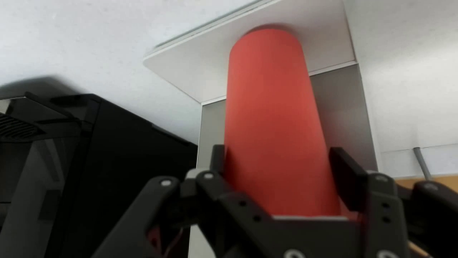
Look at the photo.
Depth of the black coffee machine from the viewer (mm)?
308

